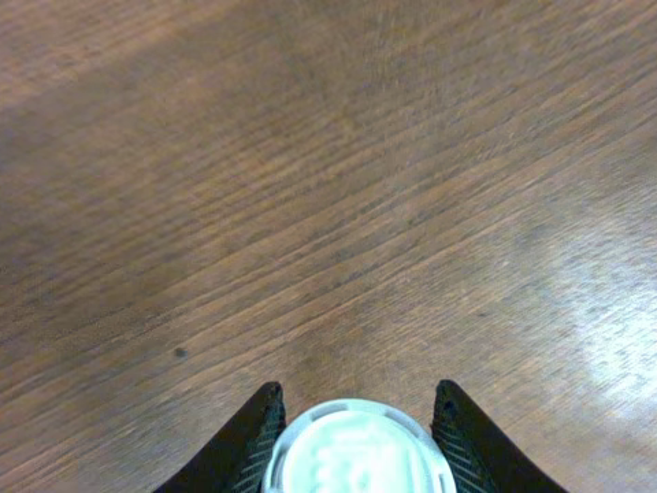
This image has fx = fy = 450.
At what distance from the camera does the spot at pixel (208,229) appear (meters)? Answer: 0.151 meters
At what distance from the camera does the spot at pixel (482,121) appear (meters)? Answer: 0.154 meters
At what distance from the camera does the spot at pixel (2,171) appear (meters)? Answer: 0.146 meters
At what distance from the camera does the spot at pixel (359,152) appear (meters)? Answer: 0.153 meters
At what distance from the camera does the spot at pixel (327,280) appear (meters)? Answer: 0.156 meters
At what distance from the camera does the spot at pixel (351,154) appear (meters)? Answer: 0.152 meters
